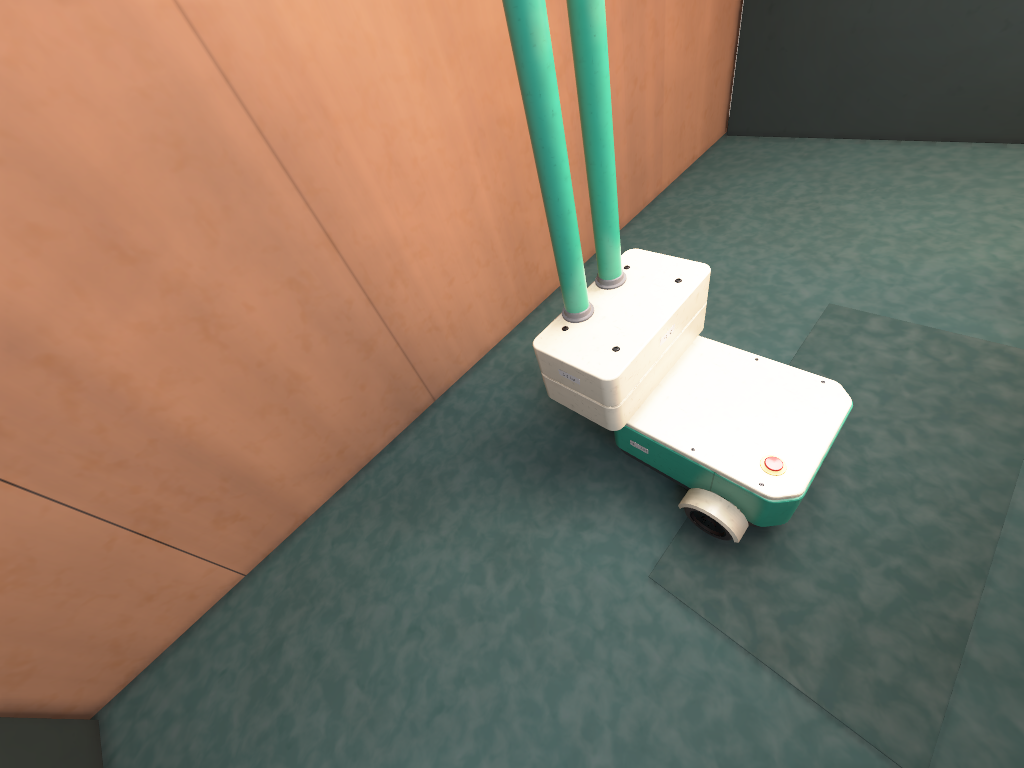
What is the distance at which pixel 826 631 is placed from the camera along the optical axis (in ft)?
2.647

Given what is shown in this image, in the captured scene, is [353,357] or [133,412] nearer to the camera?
[133,412]

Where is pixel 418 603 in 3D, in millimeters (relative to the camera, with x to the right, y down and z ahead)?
(-246, 577, 1053)

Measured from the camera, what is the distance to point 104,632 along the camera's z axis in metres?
1.014

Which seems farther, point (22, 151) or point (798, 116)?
point (798, 116)

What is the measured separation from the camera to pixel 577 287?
907 millimetres

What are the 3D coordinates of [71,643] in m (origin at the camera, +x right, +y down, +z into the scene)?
(-1.068, 0.629, 0.971)

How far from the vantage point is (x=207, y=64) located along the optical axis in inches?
29.36

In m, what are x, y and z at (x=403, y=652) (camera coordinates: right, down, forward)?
(-0.267, 0.661, 0.986)

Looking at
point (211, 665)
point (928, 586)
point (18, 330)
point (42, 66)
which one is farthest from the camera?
point (211, 665)

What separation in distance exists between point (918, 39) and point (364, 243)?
7.582ft

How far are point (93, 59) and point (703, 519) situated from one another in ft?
4.740

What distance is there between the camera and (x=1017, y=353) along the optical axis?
1066 millimetres

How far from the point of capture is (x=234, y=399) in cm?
101.1

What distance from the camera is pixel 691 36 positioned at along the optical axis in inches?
68.09

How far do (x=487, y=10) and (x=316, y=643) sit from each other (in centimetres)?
174.0

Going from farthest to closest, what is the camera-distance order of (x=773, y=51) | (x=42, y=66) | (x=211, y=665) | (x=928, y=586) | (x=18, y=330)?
(x=773, y=51)
(x=211, y=665)
(x=928, y=586)
(x=18, y=330)
(x=42, y=66)

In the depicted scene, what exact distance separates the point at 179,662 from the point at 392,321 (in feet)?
3.693

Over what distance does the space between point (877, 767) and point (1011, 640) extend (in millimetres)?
352

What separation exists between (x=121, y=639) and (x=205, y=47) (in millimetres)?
1404

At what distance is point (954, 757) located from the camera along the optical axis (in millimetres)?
668

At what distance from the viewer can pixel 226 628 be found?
1.145 meters
